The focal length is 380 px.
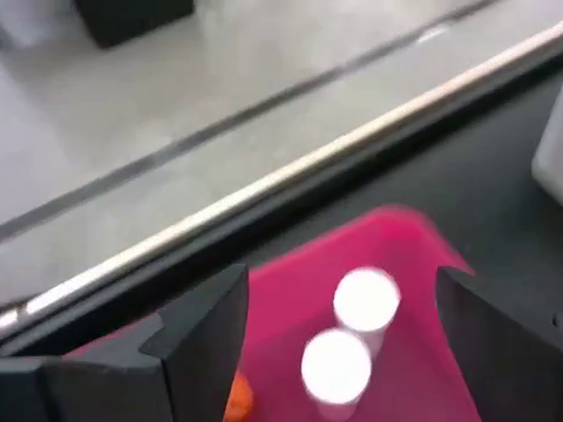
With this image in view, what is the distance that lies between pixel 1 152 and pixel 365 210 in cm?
154.4

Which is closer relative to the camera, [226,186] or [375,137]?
[375,137]

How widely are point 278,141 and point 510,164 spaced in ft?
3.293

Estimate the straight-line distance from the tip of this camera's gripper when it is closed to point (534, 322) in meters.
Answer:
0.051

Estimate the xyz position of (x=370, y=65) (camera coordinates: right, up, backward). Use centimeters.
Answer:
(33.3, 54.8, -140.5)

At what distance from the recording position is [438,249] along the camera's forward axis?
164 mm

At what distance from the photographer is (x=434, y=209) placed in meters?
0.255

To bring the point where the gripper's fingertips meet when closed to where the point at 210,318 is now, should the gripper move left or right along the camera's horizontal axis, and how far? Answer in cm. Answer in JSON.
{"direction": "left", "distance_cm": 3.2}

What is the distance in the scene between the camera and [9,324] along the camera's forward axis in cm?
22.9

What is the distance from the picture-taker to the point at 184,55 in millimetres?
1574

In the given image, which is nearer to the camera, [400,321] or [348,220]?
[400,321]

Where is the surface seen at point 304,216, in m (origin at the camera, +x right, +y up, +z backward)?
(0.016, -0.004, -0.266)

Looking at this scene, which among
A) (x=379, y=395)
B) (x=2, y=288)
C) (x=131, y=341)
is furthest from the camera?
(x=2, y=288)

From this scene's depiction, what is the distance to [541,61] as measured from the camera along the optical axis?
0.321 metres

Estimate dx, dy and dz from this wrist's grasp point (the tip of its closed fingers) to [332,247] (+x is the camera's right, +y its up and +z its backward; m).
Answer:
(0.006, 0.002, -0.072)

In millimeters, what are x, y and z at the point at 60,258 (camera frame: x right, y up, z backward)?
(-623, -135, -1114)

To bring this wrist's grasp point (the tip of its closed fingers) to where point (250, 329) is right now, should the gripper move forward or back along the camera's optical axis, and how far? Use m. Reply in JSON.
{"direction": "forward", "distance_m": 0.094}

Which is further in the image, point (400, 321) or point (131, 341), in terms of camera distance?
point (400, 321)

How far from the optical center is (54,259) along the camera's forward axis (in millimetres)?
1115

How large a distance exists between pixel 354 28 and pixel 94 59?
109.8 centimetres

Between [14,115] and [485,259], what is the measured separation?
176.0 centimetres

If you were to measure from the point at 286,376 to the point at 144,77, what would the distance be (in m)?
1.548

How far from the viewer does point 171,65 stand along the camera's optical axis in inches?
60.96

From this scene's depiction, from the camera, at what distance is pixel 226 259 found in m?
0.255

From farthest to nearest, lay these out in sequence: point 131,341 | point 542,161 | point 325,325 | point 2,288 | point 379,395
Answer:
point 2,288
point 542,161
point 325,325
point 379,395
point 131,341

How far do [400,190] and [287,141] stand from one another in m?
0.988

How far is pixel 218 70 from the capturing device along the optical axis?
58.33 inches
